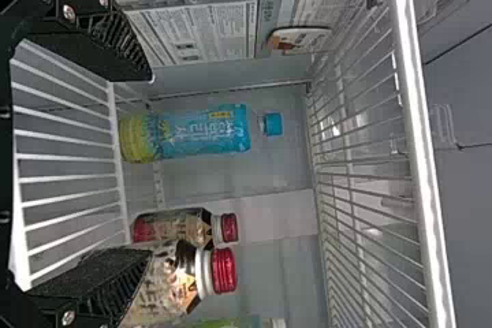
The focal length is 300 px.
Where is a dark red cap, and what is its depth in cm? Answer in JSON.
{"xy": [223, 256], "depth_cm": 25.2}
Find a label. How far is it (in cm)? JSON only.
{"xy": [197, 33], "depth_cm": 30.2}
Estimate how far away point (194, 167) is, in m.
0.542
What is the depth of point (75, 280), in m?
0.127
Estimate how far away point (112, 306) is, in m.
0.132
